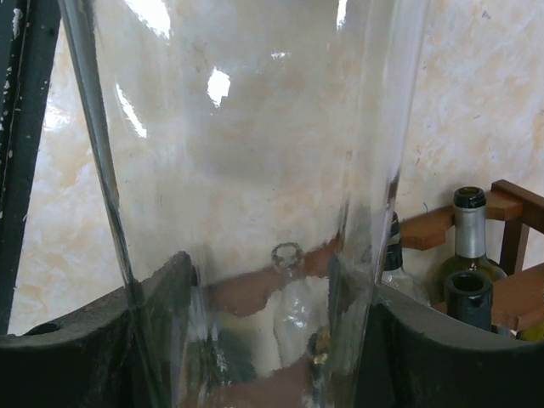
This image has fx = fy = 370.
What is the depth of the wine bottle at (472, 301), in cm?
23.8
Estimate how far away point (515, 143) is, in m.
0.389
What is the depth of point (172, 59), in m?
0.263
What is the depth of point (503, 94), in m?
0.358
